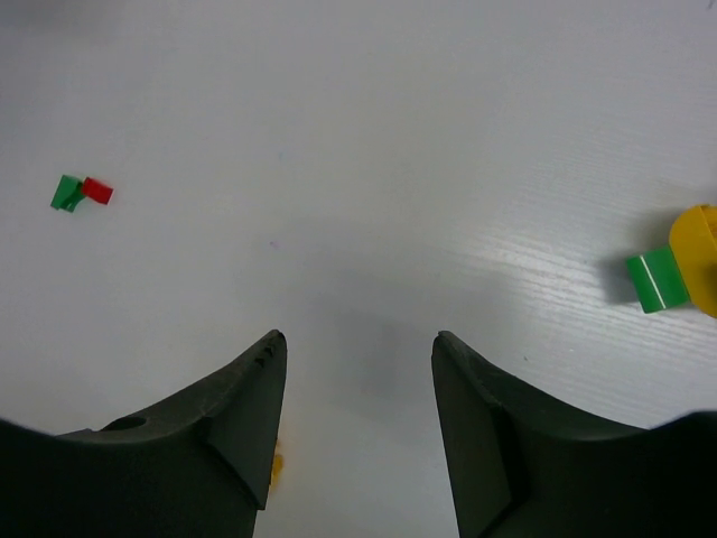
To move the view from the small red lego near (95, 189) over to the green block near (655, 275), should the frame pan right or left? Return JSON.
=> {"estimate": "right"}
When painting this scene from back to front, would the small red lego near (95, 189) be painted after the green block near (655, 275)? Return JSON.
=> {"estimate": "no"}
If a push sent the small red lego near (95, 189) sliding away from the green block near (655, 275), which direction would it head from the camera's viewpoint, right or left? Return JSON.
=> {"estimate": "left"}
